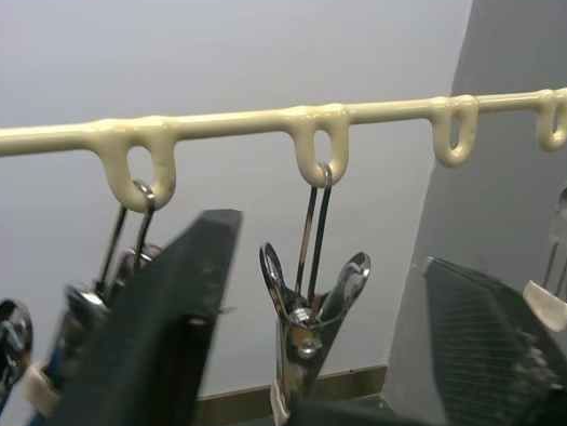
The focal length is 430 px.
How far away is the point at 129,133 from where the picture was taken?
111 mm

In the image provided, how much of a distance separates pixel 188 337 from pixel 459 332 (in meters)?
0.054

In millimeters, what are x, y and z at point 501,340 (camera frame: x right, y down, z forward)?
(39, 23, 72)

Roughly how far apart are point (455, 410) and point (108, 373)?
0.201 ft

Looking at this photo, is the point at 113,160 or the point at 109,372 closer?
the point at 109,372

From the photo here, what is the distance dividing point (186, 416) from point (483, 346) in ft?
0.177

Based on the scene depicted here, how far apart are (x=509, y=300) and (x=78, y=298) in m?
0.100

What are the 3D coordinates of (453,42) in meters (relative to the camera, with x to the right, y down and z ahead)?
(0.347, -0.348, 0.854)

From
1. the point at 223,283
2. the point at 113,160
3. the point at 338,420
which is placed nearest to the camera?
the point at 338,420

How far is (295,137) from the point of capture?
13.8cm

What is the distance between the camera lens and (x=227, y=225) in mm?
94

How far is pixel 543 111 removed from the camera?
0.477ft

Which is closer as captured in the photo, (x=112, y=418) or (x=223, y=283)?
(x=112, y=418)

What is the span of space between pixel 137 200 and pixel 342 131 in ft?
0.237

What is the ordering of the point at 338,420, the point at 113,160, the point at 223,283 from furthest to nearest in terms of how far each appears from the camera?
the point at 113,160 > the point at 223,283 > the point at 338,420

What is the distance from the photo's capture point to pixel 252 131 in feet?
0.480

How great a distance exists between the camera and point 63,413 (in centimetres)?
4.8

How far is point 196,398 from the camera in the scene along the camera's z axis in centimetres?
7.0

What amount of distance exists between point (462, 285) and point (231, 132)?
8.9cm

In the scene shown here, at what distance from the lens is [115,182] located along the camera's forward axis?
0.376ft

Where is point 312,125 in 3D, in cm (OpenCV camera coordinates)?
(0.9, -2.8, 13.7)

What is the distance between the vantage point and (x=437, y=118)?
0.477ft

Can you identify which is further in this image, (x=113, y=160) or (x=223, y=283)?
(x=113, y=160)
